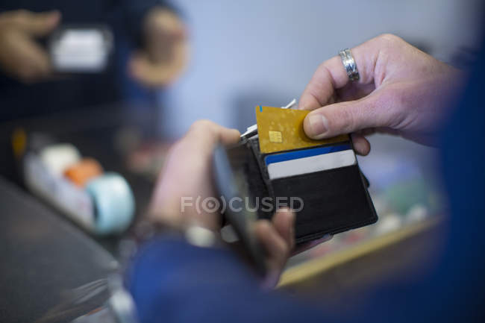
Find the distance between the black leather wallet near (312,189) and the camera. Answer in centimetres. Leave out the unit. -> 43.1
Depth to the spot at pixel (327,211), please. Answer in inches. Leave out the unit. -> 17.1
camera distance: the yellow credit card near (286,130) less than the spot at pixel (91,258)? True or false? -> True
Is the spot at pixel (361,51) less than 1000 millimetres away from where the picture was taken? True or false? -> True
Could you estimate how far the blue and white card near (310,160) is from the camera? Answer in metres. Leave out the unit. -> 0.432
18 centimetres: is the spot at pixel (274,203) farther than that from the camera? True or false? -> True
